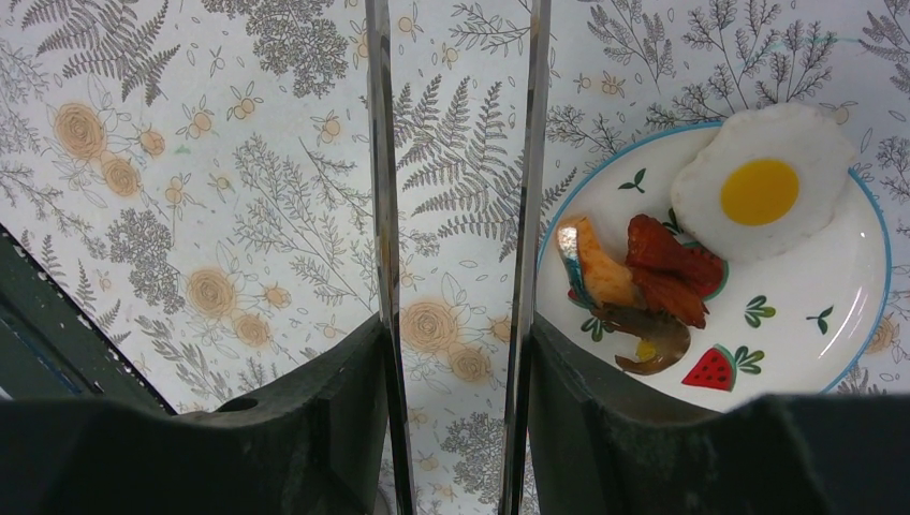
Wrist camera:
Query: Which way in the image, up or down, should the robot move the egg to put it at the plate at (797, 303)?
[a] up
[b] down
Result: [b] down
Query: Tell me which way the plate at (797, 303) should move sideways to be centred in the frame.
[a] right
[b] left
Result: [b] left
Query: Relative to the gripper, is the egg on the left side?
[a] No
[b] Yes
Result: [a] No
Query: Advancing 50 millimetres: do the gripper fingertips pass the egg?
[a] No
[b] Yes
Result: [a] No
